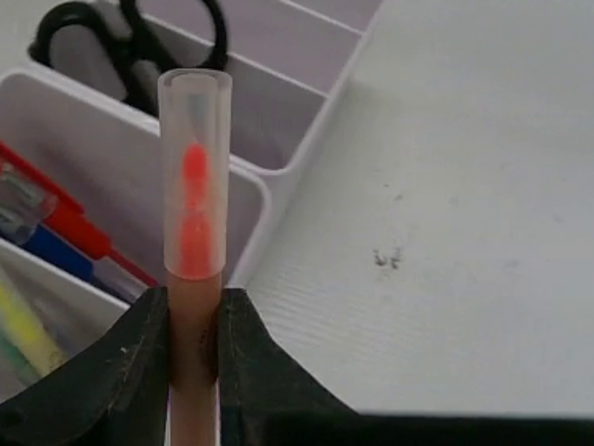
Between the surface at 470,50 and the surface at 26,110, the greater distance from the camera belongs to the surface at 470,50.
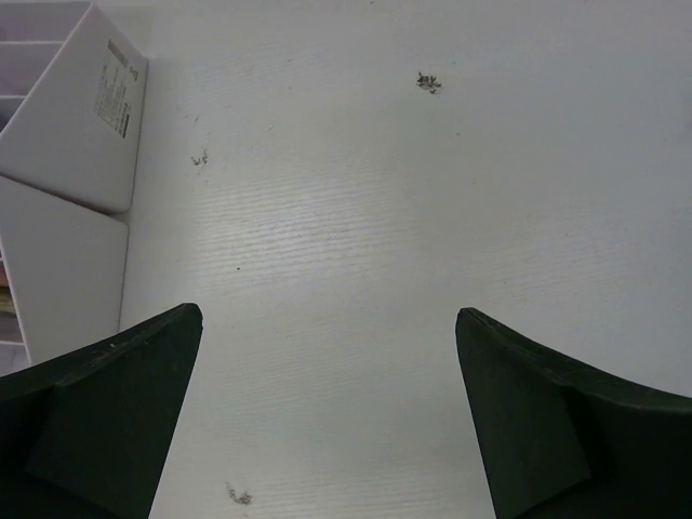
Between the surface at 109,364 and the surface at 338,116, the greater distance from the camera belongs to the surface at 338,116.
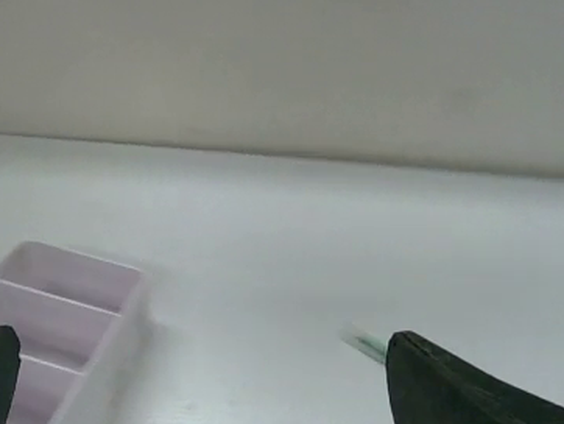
Between the surface at 329,371 and the surface at 555,122, the greater distance from the camera belongs to the surface at 555,122.
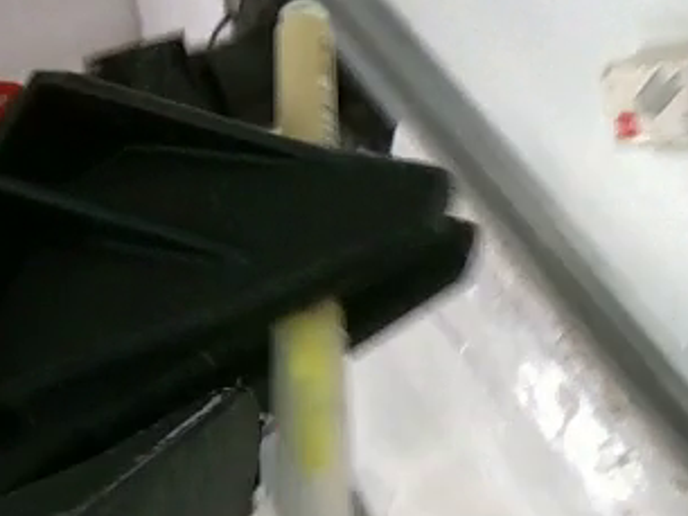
Between the surface at 463,107 and the surface at 316,399, the greater distance from the camera belongs to the surface at 463,107.
